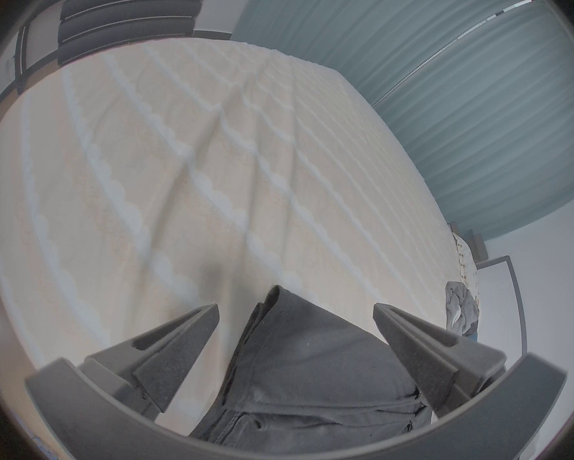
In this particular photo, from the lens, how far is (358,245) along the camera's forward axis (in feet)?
0.814

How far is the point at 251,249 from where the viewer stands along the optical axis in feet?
0.521

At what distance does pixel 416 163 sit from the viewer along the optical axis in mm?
1137

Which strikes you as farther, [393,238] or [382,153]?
[382,153]

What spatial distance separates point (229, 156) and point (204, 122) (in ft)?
0.184

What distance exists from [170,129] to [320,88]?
50.9 cm

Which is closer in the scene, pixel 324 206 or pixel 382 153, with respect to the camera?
pixel 324 206

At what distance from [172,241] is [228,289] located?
0.204 feet

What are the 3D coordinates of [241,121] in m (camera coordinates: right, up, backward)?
(-0.065, 0.150, -0.205)

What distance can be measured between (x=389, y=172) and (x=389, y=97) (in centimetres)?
104.5

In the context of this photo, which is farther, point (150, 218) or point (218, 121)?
point (218, 121)

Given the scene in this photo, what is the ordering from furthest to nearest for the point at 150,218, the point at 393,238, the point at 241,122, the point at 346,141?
the point at 346,141, the point at 393,238, the point at 241,122, the point at 150,218

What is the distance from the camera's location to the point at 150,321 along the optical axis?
0.313ft

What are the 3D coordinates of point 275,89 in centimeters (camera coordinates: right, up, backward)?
(-2.6, 29.4, -28.6)

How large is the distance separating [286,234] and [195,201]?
0.098 metres

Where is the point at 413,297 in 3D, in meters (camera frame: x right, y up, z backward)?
(0.277, -0.152, -0.300)

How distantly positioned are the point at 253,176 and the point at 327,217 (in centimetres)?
11.5

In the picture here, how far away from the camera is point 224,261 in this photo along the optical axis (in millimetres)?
142

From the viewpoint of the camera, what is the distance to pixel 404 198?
1.511 feet

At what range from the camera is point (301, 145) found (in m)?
0.254

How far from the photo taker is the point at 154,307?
0.100 meters

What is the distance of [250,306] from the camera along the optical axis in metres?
0.140

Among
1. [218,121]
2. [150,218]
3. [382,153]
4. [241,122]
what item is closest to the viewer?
[150,218]
